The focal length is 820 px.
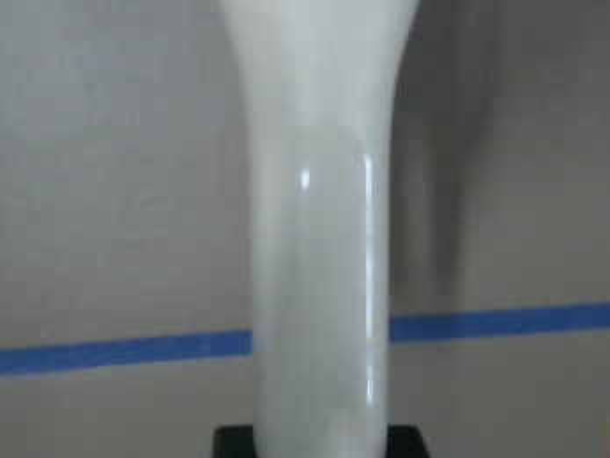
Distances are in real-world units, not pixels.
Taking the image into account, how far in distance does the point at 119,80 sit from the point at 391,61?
0.330 feet

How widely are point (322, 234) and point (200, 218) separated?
10.1 centimetres

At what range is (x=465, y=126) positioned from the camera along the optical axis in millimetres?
216

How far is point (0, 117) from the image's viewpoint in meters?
0.20

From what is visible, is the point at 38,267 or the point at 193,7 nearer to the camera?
the point at 193,7

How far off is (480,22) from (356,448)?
4.46 inches

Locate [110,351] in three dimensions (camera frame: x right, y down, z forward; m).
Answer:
(-0.059, 0.037, 0.247)

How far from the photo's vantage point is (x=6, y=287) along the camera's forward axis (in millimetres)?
232

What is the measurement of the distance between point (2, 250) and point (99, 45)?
0.07 m

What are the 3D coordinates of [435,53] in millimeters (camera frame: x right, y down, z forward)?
(33, -44, 205)

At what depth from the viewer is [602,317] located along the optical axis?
252 millimetres

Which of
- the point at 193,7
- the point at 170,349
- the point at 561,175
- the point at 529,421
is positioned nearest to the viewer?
the point at 193,7

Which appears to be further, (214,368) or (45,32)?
(214,368)

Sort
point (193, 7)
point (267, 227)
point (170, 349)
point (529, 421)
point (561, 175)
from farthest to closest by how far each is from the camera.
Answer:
point (529, 421), point (170, 349), point (561, 175), point (193, 7), point (267, 227)

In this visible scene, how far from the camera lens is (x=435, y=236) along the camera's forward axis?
233mm

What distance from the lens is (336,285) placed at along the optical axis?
0.13 meters

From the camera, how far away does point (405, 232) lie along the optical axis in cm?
23.2

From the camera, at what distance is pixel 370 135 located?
0.13 metres

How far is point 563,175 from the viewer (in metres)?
0.23

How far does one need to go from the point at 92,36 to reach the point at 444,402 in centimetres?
15.6

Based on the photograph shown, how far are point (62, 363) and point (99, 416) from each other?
0.077ft

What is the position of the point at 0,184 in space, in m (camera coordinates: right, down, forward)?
(-0.082, -0.012, 0.215)

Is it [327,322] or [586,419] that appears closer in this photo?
[327,322]
